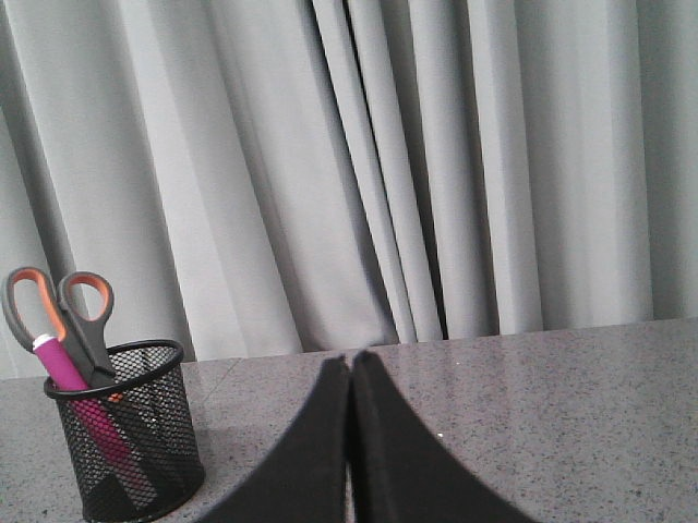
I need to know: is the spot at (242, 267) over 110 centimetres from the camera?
No

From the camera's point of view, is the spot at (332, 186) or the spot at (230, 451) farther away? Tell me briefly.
The spot at (332, 186).

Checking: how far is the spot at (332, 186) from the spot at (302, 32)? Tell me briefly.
16.4 centimetres or so.

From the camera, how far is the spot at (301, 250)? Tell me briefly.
About 63.9 centimetres.

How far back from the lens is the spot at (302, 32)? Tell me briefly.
About 55.5 centimetres from the camera.

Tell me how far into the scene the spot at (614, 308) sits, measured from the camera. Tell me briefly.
59.0 centimetres, roughly.

